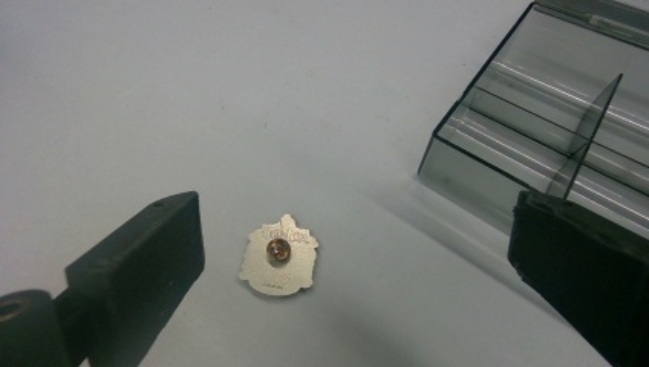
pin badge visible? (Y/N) Y
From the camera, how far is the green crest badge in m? not visible
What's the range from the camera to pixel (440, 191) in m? 0.178
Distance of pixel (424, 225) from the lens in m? 0.169
